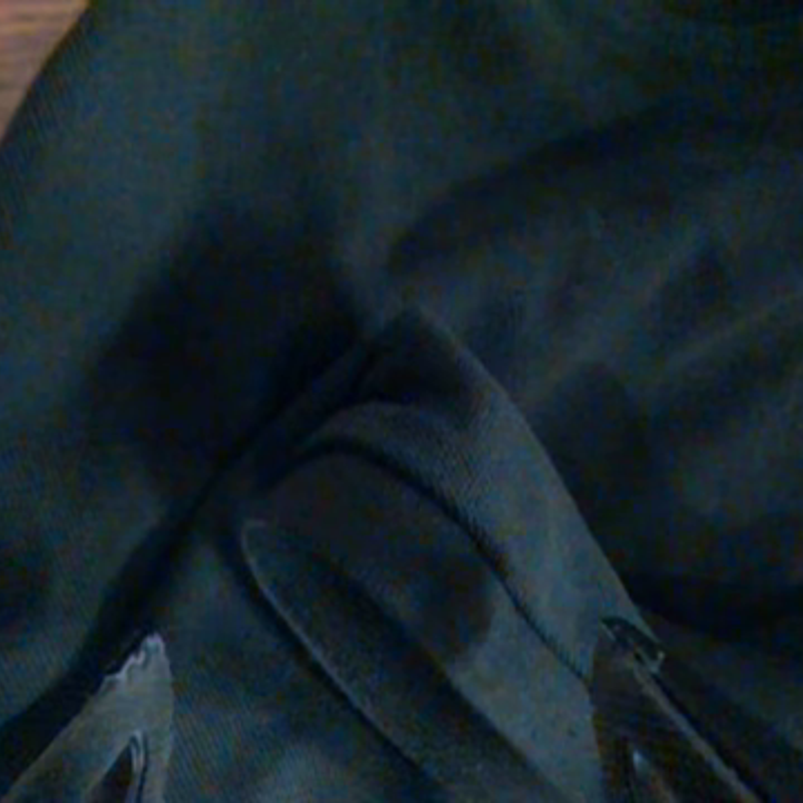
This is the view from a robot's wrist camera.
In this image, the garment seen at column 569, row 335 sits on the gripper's right.
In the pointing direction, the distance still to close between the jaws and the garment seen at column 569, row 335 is 7.3 cm.
